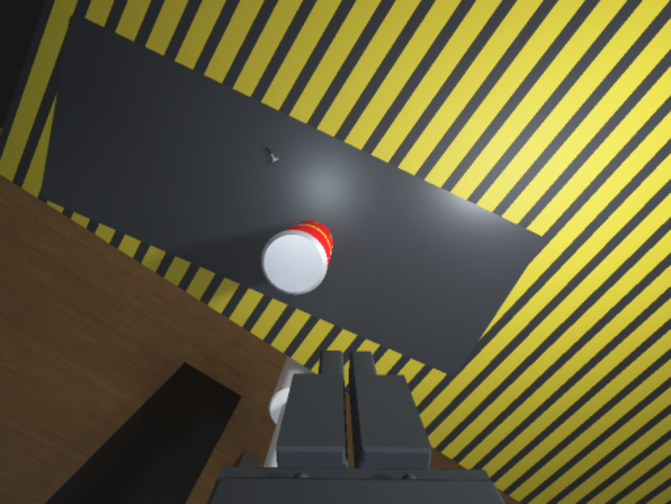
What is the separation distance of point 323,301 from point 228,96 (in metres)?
0.31

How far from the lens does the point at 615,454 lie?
411 mm

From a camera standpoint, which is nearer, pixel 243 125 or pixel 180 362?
pixel 243 125

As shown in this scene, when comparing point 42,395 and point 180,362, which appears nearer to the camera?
point 180,362

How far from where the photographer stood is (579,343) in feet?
1.22

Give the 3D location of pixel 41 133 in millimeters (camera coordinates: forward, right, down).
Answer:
(338, -413, -167)

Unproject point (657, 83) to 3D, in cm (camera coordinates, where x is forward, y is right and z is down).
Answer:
(29.6, 39.5, -20.7)

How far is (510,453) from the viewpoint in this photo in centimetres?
41.9

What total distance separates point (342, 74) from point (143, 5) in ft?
0.86

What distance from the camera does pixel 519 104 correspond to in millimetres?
306

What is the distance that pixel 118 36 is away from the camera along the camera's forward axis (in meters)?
0.31

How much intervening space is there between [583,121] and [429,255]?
0.25 meters

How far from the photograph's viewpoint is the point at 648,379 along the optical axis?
379 millimetres

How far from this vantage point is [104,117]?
0.33 metres

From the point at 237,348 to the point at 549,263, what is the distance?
1303 millimetres

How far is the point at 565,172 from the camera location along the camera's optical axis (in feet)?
1.05
